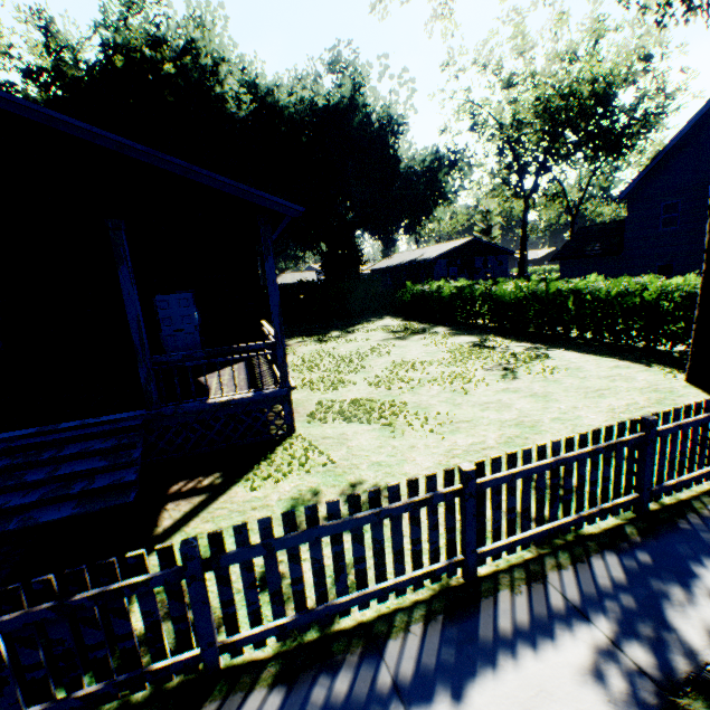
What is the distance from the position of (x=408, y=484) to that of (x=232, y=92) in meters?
42.3

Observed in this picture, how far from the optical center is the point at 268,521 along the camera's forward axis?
2.97 meters

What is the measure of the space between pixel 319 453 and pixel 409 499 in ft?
11.8

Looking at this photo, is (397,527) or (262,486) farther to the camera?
(262,486)

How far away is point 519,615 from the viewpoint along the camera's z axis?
3216mm

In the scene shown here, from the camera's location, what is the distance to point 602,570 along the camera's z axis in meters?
3.60

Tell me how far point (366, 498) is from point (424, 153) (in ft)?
138

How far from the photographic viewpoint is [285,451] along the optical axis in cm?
699

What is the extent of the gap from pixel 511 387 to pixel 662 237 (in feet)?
66.7

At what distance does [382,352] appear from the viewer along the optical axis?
601 inches

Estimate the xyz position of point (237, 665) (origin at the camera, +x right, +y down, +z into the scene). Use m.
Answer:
(-0.98, 2.59, 2.99)

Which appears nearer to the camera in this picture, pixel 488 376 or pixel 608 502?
pixel 608 502

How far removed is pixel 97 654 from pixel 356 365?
10.9m

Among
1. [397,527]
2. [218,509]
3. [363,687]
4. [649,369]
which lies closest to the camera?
[363,687]

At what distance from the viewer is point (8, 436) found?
6.01 meters

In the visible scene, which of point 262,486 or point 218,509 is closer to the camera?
point 218,509

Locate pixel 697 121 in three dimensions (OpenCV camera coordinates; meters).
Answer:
(18.10, -12.36, 18.90)

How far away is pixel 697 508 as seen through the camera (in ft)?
14.3

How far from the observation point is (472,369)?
11.6m

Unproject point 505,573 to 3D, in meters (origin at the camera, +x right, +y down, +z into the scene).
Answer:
(1.54, 2.23, 3.66)

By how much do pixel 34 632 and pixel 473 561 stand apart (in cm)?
367

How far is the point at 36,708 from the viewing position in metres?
2.63

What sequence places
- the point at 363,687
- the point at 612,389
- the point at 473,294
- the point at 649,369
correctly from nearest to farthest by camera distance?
the point at 363,687
the point at 612,389
the point at 649,369
the point at 473,294
